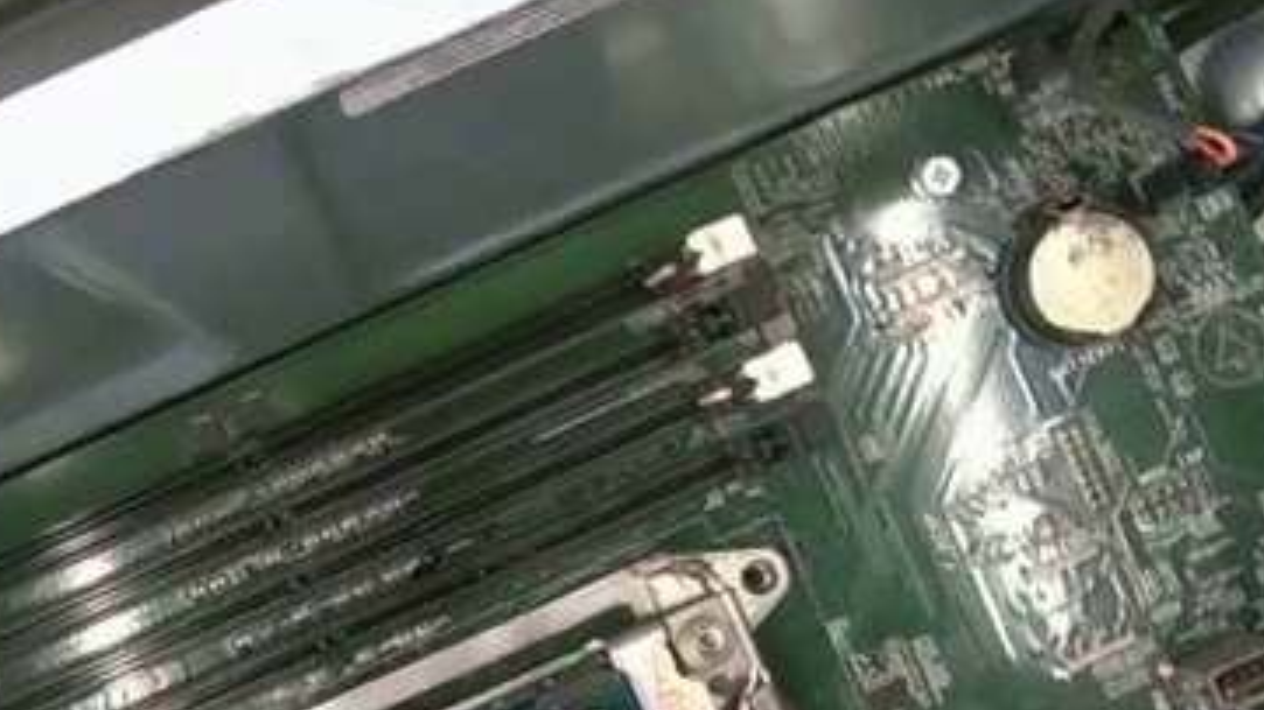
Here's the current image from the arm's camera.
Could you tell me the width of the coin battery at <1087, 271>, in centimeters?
Somewhere near 2.4 cm.

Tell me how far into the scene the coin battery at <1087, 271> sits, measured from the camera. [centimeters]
Roughly 21.5 cm.

